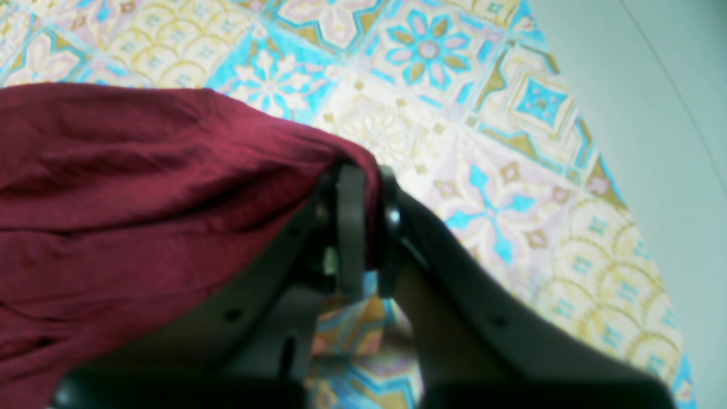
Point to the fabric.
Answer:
[113,187]

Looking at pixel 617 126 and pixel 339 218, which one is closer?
pixel 339 218

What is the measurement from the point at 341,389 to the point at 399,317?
0.051 m

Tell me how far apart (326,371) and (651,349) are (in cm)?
18.5

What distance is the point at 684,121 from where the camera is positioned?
216 millimetres

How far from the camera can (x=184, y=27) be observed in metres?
0.254

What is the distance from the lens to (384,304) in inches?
7.28

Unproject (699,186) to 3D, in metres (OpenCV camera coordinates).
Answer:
(0.222, -0.013, 0.202)

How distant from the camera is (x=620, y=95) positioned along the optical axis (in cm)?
22.3

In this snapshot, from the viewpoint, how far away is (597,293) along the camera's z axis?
184mm

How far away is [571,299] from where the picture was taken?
0.183 m

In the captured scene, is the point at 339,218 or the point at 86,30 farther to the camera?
the point at 86,30

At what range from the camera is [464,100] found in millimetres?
224

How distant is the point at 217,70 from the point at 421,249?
0.235 meters

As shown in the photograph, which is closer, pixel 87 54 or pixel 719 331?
pixel 719 331

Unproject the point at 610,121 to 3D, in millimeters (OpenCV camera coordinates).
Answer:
(173, -59, 216)

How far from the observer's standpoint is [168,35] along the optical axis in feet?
0.828

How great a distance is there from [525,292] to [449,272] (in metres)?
0.144
